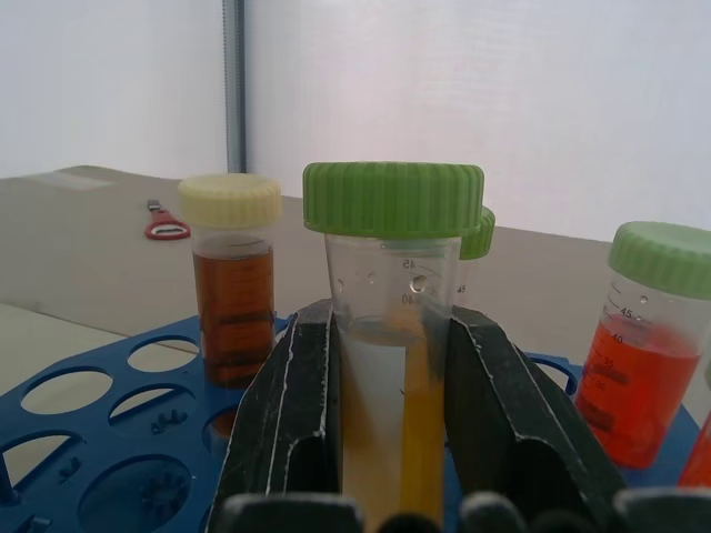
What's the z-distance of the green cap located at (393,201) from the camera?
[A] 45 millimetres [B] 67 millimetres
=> B
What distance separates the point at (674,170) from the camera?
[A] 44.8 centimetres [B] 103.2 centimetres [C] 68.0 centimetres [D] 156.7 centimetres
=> C
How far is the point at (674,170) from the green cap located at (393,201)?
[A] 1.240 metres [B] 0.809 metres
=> B
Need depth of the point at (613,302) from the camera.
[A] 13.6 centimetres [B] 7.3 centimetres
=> A
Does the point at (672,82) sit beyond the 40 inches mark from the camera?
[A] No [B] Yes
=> A
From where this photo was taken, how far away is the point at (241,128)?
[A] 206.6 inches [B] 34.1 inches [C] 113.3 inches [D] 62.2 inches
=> B
